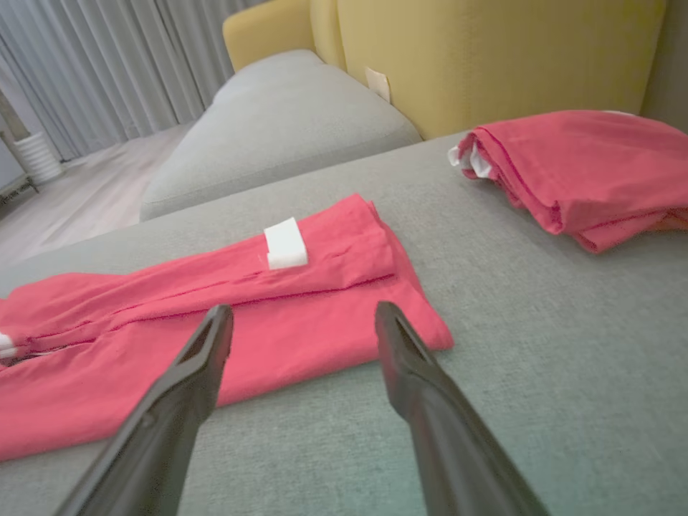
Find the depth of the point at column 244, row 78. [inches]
73
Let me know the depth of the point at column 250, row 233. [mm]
311
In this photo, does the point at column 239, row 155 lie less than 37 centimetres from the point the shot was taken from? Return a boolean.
False
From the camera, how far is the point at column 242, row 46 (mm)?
2540
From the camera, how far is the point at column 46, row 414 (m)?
0.17
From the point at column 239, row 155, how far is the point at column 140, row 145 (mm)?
3057
